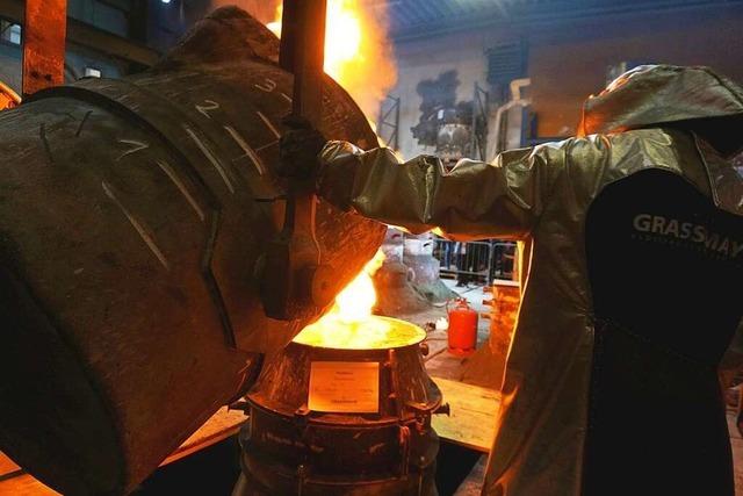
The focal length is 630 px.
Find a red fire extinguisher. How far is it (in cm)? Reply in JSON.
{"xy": [462, 328], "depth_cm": 484.4}
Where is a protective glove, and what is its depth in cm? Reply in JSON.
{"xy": [300, 149], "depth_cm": 147.2}
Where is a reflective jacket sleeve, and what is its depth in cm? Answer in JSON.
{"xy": [441, 191], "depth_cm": 156.2}
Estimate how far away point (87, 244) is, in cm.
125.5
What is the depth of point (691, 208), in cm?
160.5
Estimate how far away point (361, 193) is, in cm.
153.5
